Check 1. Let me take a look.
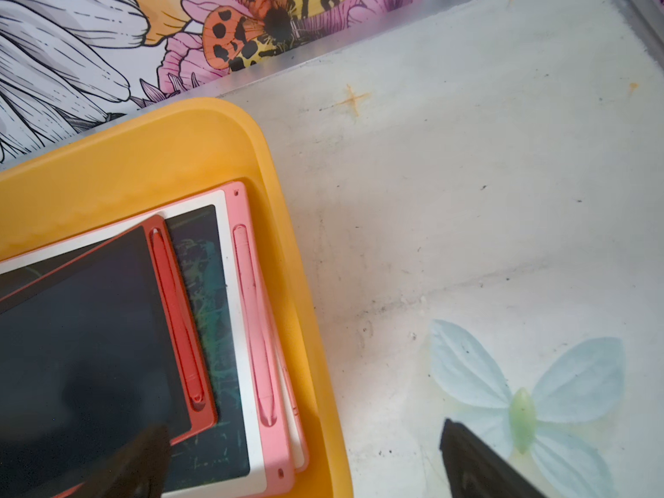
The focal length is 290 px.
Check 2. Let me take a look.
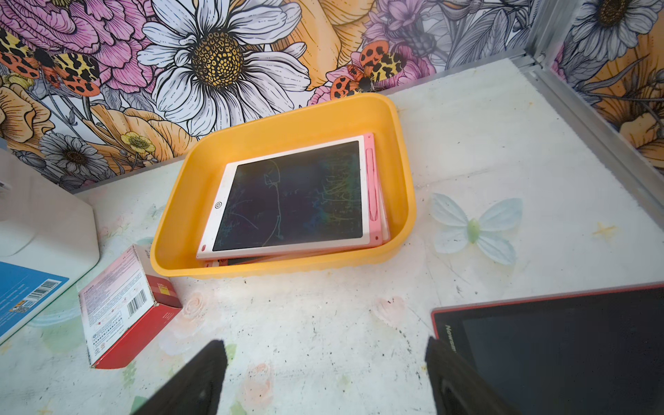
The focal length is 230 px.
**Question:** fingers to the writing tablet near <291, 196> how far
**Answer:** The gap between the jaw tips and the writing tablet near <291, 196> is about 287 millimetres.

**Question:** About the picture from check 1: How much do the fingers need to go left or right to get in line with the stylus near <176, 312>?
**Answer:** The arm's lateral step to align the jaws with the stylus near <176, 312> is 90 millimetres to the left.

